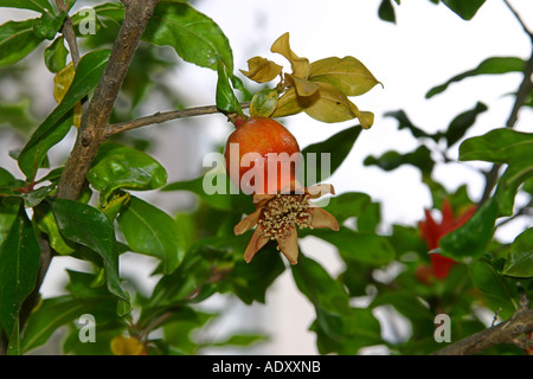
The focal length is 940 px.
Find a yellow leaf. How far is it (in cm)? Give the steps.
Position in the image: (344, 75)
Endpoints: (310, 66), (379, 82)
Span in pixels = √((379 − 310)² + (82 − 66)²) = 71 px
Physical span ≈ 2.8 cm
Depth = focal length × physical span ÷ span in pixels = 940 × 2.8 ÷ 71 = 37.1 cm
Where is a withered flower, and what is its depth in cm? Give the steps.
Position in the image: (286, 219)
Endpoints: (237, 235), (334, 192)
Span in pixels = √((334 − 237)² + (235 − 192)²) = 106 px
Physical span ≈ 4.3 cm
Depth = focal length × physical span ÷ span in pixels = 940 × 4.3 ÷ 106 = 38.1 cm
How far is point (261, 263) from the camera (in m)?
0.48
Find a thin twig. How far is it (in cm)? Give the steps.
Position in the image: (164, 117)
Endpoints: (107, 129), (249, 103)
Span in pixels = √((249 − 107)² + (129 − 103)²) = 144 px
Physical span ≈ 5.5 cm
Depth = focal length × physical span ÷ span in pixels = 940 × 5.5 ÷ 144 = 35.9 cm
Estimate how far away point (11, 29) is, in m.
0.42
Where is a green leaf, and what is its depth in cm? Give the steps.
Position in the image: (60, 113)
Endpoints: (23, 172), (104, 50)
Span in pixels = √((104 − 23)² + (172 − 50)²) = 146 px
Physical span ≈ 5.9 cm
Depth = focal length × physical span ÷ span in pixels = 940 × 5.9 ÷ 146 = 38.0 cm
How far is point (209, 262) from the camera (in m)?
0.50
